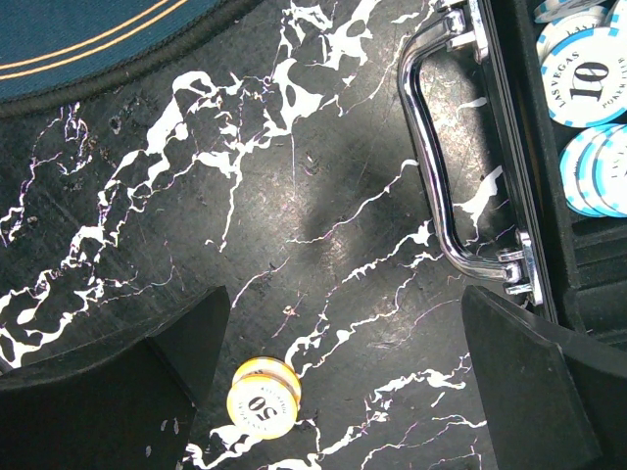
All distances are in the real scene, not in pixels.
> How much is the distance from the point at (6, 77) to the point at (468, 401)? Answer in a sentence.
The distance from the point at (6, 77) to the point at (468, 401) is 29.5cm.
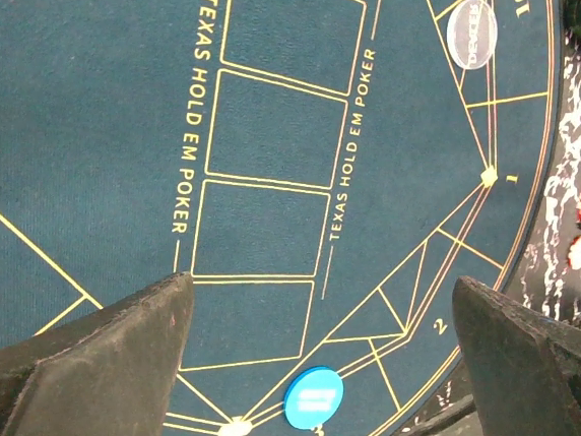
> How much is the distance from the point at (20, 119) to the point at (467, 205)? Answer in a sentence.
The distance from the point at (20, 119) to the point at (467, 205) is 32.1cm.
